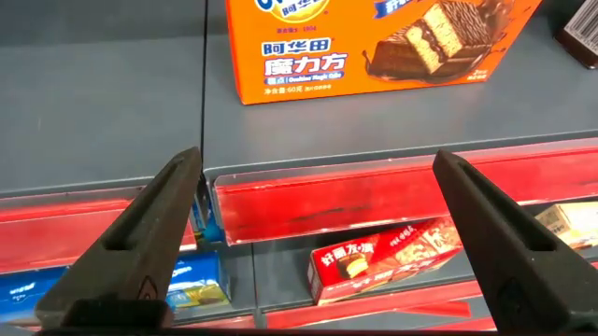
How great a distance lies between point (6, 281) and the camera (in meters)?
0.403

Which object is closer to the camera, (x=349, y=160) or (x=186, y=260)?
(x=349, y=160)

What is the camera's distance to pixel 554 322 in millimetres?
64

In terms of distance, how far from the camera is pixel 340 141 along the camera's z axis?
19.4cm

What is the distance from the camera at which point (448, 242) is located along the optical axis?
49.6 centimetres

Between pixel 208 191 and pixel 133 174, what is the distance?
44mm

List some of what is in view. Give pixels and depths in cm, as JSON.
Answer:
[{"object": "red price rail", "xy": [392, 190], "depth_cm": 19.1}, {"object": "orange box", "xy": [375, 47], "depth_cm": 18.8}]

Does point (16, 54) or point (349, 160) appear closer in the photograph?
point (349, 160)

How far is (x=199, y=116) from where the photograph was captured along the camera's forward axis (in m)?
0.201

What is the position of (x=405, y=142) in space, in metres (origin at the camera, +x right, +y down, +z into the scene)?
(0.069, -0.016, 0.195)

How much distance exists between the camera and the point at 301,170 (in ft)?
0.593

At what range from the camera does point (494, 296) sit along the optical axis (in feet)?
0.280

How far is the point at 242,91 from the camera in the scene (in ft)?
0.642

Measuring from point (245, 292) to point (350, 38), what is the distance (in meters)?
0.498

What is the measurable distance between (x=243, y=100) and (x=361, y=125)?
0.262ft

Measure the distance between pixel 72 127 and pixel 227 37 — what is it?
0.131 meters

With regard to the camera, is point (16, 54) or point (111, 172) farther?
point (16, 54)

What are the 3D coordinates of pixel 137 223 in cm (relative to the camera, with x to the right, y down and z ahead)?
(-4.4, 1.6, 8.3)
